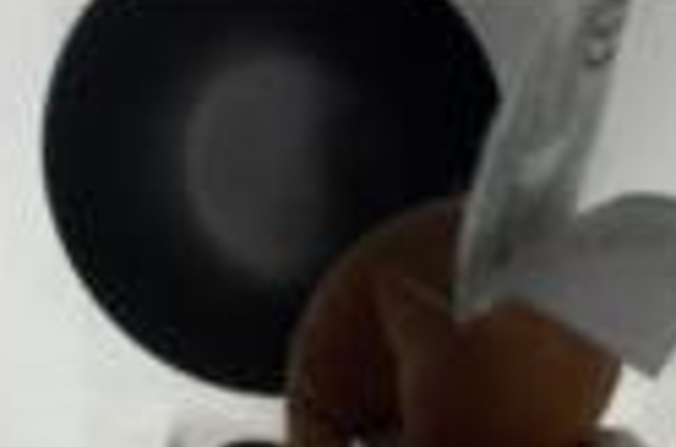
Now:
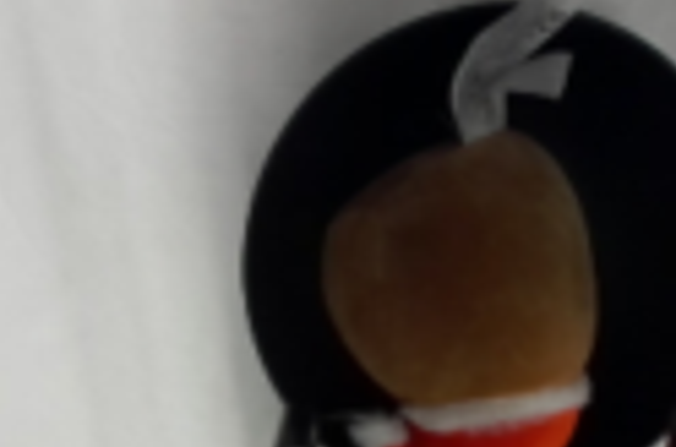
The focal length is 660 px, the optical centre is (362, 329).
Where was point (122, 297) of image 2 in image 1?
out of view
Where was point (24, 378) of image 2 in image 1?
out of view
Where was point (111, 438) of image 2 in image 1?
out of view
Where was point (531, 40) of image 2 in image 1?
moved
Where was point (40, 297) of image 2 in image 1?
out of view
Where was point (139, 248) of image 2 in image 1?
out of view
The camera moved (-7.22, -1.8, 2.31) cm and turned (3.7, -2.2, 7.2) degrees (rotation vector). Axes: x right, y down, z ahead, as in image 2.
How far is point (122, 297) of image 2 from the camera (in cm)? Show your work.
Same point in image 1: out of view, so can't triangulate
Estimated depth ≈ 29.0 cm
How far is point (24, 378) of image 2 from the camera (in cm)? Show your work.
Same point in image 1: out of view, so can't triangulate
Estimated depth ≈ 29.9 cm
